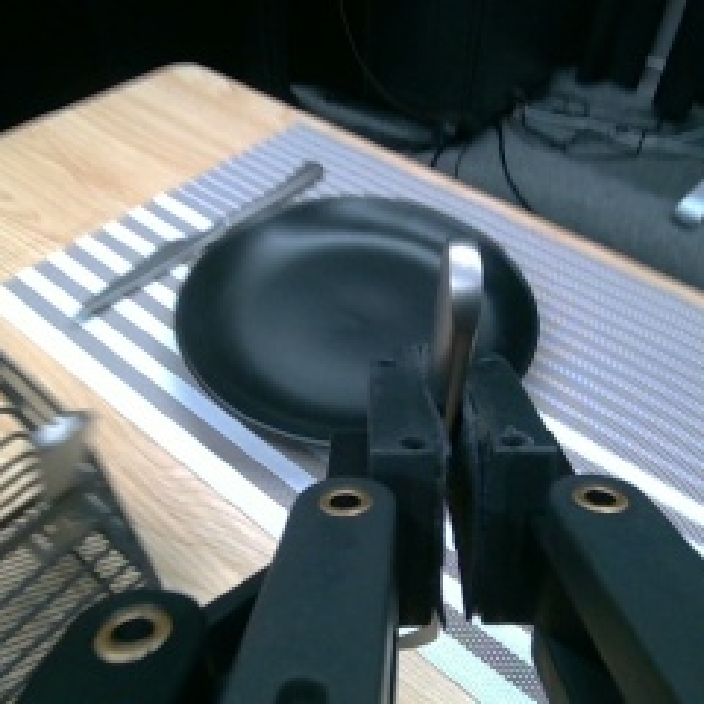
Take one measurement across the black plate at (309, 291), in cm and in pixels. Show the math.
True size ≈ 20.6 cm
Opposite edges: (188, 368), (503, 255)
Size in pixels = √((503 − 188)² + (368 − 255)²) = 335 px
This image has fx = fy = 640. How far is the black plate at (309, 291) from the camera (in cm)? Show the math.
Depth = focal length × true size ÷ size in pixels = 640 × 20.6 ÷ 335 = 39.4 cm
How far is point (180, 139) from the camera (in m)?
0.543
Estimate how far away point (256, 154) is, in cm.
53.2
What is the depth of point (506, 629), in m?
0.281
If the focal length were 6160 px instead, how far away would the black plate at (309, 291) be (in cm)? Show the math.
Depth = focal length × true size ÷ size in pixels = 6160 × 20.6 ÷ 335 = 378.8 cm
